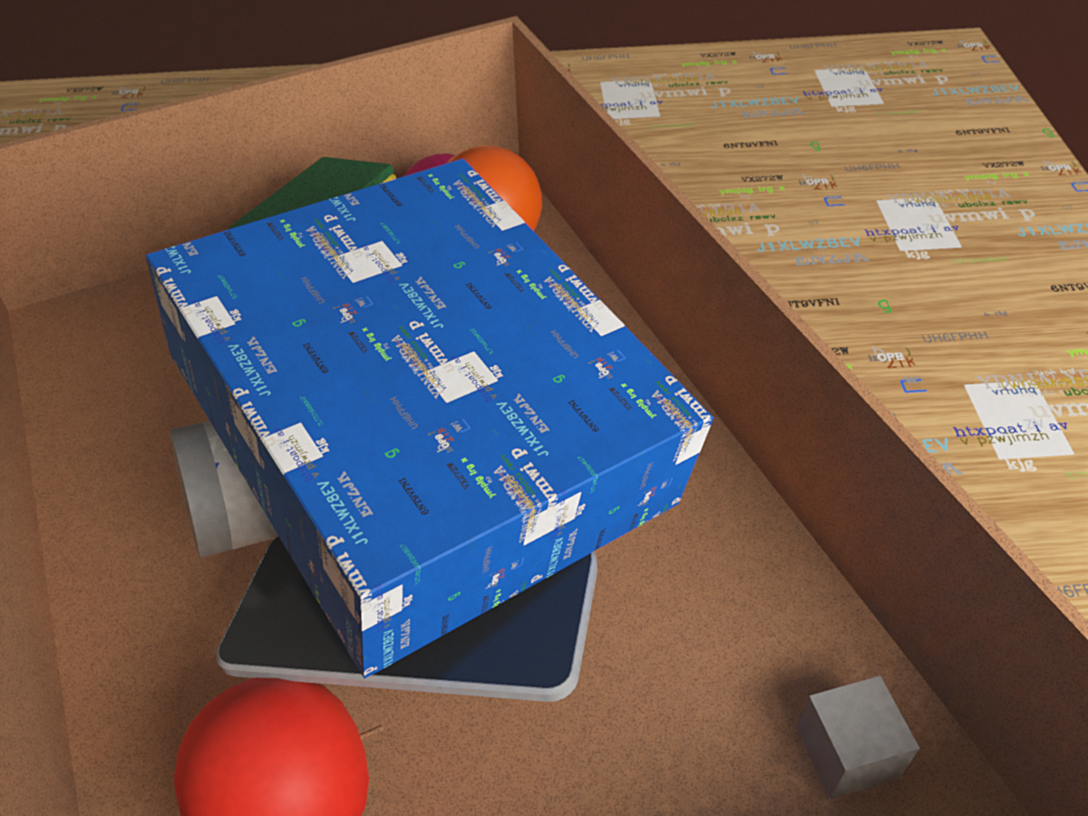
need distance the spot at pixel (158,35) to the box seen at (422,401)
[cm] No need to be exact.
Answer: 258
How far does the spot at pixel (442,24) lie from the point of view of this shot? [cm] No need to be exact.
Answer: 256
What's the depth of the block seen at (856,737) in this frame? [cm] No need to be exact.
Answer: 42
